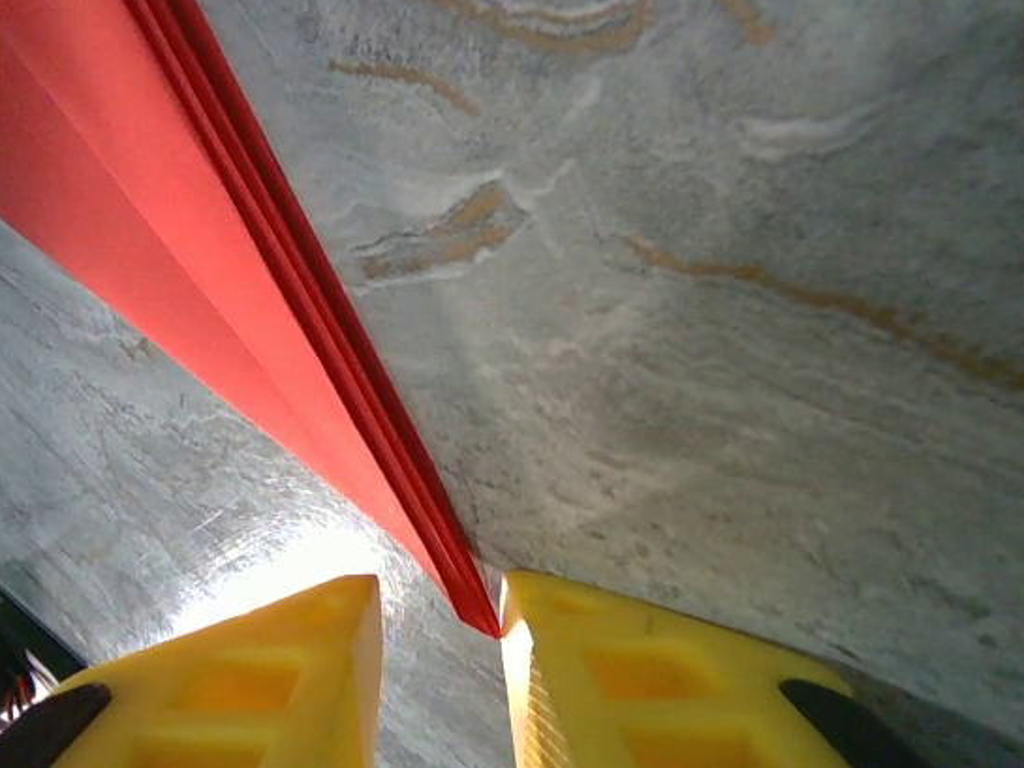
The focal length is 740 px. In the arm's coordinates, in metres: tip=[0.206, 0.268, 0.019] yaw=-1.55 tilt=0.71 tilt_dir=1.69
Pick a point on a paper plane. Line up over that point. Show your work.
Paper plane: pixel (173, 252)
Going straight down, the gripper lands at: (466, 583)
Offset right in the image ~ -0.052 m
Offset up in the image ~ 0.034 m
Image right, in the arm's axes = (cos(yaw), sin(yaw)) = (cos(-1.55), sin(-1.55)) = (0.021, -1.000)
Image up, in the arm's axes = (-sin(yaw), cos(yaw)) = (1.000, 0.021)
Move = offset right * image right + offset up * image up = -0.052 * (0.021, -1.000) + 0.034 * (1.000, 0.021) = (0.033, 0.053) m
Target = tip + move = (0.206, 0.268) + (0.033, 0.053) = (0.239, 0.321) m
Length of the move = sqrt(0.033**2 + 0.053**2) = 0.062 m
Lined up before moving (within 0.02 m)? 0.062 >= 0.02, so no
